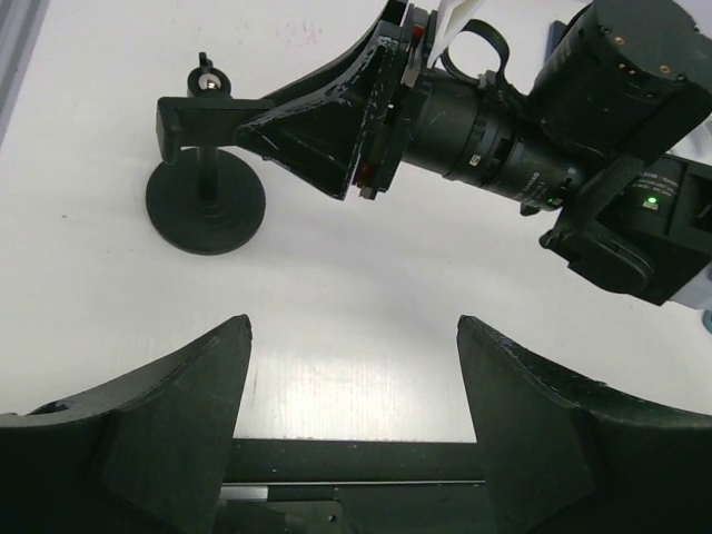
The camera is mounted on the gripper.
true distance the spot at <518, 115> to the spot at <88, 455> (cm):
23.3
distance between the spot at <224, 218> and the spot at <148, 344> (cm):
13.3
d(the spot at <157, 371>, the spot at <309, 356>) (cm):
33.1
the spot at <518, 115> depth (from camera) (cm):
22.7
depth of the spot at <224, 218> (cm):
41.8
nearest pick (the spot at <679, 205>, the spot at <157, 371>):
spot at <157, 371>
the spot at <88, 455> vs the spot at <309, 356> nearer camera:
spot at <88, 455>
